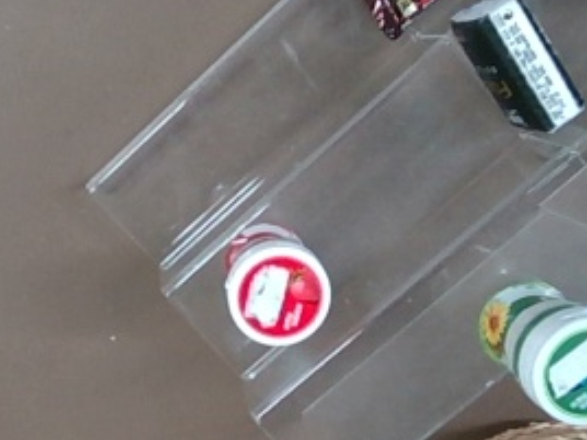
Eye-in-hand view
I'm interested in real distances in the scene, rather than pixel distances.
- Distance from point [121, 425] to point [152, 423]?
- About 2.3 cm
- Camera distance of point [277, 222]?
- About 61.2 cm
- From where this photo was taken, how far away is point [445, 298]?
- About 61.8 cm
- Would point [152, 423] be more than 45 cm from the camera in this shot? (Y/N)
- Y
